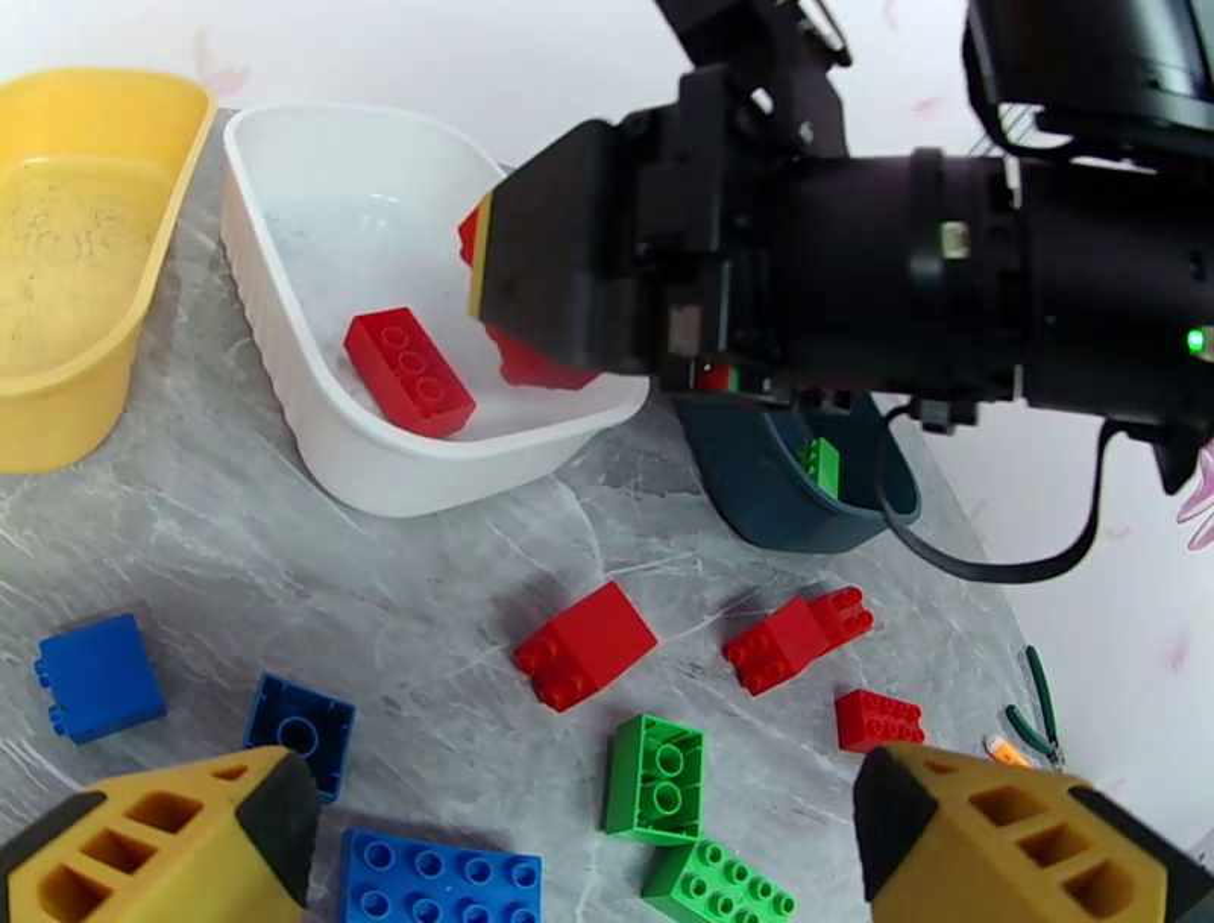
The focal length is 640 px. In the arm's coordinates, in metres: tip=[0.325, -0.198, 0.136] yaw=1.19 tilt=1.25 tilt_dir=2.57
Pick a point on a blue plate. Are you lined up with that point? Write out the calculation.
Blue plate: at (440, 884)
Going straight down, the gripper lands at: (405, 844)
Gap right in the image ≈ 0.012 m
Gap up in the image ≈ -0.011 m
Image right, in the arm's axes = (cos(yaw), sin(yaw)) = (cos(1.19), sin(1.19)) = (0.372, 0.928)
Image up, in the arm's axes = (-sin(yaw), cos(yaw)) = (-0.928, 0.372)
Move = gap right × image right + gap up × image up = 0.012 × (0.372, 0.928) + (-0.011) × (-0.928, 0.372) = (0.015, 0.007) m
Goal = tip + move = (0.325, -0.198) + (0.015, 0.007) = (0.340, -0.191) m
Length of the move = √(0.015² + 0.007²) = 0.017 m
Lined up (within 0.02 m)? 0.017 < 0.02, so yes
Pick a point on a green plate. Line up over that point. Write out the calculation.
Green plate: at (713, 890)
Going straight down, the gripper lands at: (405, 844)
Gap right in the image ≈ 0.122 m
Gap up in the image ≈ -0.011 m
Image right, in the arm's axes = (cos(yaw), sin(yaw)) = (cos(1.19), sin(1.19)) = (0.372, 0.928)
Image up, in the arm's axes = (-sin(yaw), cos(yaw)) = (-0.928, 0.372)
Move = gap right × image right + gap up × image up = 0.122 × (0.372, 0.928) + (-0.011) × (-0.928, 0.372) = (0.056, 0.109) m
Goal = tip + move = (0.325, -0.198) + (0.056, 0.109) = (0.381, -0.089) m
Length of the move = √(0.056² + 0.109²) = 0.123 m
Lined up before the move (within 0.02 m)? 0.123 ≥ 0.02, so no
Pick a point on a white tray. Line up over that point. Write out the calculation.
White tray: at (380, 457)
Going straight down, the gripper lands at: (405, 844)
Gap right in the image ≈ -0.036 m
Gap up in the image ≈ 0.116 m
Image right, in the arm's axes = (cos(yaw), sin(yaw)) = (cos(1.19), sin(1.19)) = (0.372, 0.928)
Image up, in the arm's axes = (-sin(yaw), cos(yaw)) = (-0.928, 0.372)
Move = gap right × image right + gap up × image up = -0.036 × (0.372, 0.928) + 0.116 × (-0.928, 0.372) = (-0.121, 0.010) m
Goal = tip + move = (0.325, -0.198) + (-0.121, 0.010) = (0.204, -0.188) m
Length of the move = √((-0.121)² + 0.010²) = 0.121 m
Lined up before the move (within 0.02 m)? 0.121 ≥ 0.02, so no
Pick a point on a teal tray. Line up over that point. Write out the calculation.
Teal tray: at (782, 510)
Going straight down, the gripper lands at: (405, 844)
Gap right in the image ≈ 0.172 m
Gap up in the image ≈ 0.183 m
Image right, in the arm's axes = (cos(yaw), sin(yaw)) = (cos(1.19), sin(1.19)) = (0.372, 0.928)
Image up, in the arm's axes = (-sin(yaw), cos(yaw)) = (-0.928, 0.372)
Move = gap right × image right + gap up × image up = 0.172 × (0.372, 0.928) + 0.183 × (-0.928, 0.372) = (-0.106, 0.228) m
Goal = tip + move = (0.325, -0.198) + (-0.106, 0.228) = (0.219, 0.030) m
Length of the move = √((-0.106)² + 0.228²) = 0.251 m
Lined up before the move (within 0.02 m)? 0.251 ≥ 0.02, so no
